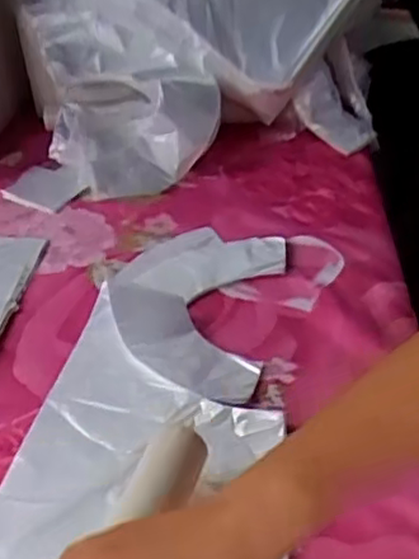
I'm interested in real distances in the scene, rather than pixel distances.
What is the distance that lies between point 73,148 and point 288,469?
57.7cm

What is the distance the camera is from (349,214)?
786mm

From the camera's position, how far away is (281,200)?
0.811 metres

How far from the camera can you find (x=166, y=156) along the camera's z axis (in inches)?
33.28

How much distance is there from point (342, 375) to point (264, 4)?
0.526m

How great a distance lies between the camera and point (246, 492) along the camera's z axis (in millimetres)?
359

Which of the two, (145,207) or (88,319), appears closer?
(88,319)

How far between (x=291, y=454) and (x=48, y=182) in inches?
22.89

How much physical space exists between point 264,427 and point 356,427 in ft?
0.517

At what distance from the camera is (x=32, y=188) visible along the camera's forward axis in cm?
85.5

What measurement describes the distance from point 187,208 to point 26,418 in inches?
12.95

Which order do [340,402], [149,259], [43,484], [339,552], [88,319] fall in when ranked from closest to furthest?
[340,402], [339,552], [43,484], [88,319], [149,259]

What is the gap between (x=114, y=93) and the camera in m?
0.923

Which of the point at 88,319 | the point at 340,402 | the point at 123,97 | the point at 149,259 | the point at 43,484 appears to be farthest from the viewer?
the point at 123,97

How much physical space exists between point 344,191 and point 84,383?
400 millimetres

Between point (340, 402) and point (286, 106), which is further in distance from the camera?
point (286, 106)

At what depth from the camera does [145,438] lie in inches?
20.83

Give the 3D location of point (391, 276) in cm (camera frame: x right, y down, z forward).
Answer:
(16.8, -0.3, 68.2)

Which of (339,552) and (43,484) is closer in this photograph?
(339,552)

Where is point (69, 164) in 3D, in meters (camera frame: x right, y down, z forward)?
(-0.167, -0.136, 0.869)

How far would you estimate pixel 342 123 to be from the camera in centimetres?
93.9

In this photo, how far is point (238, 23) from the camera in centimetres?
88.4

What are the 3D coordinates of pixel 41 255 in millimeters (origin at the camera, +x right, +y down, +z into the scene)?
(-172, -24, 741)
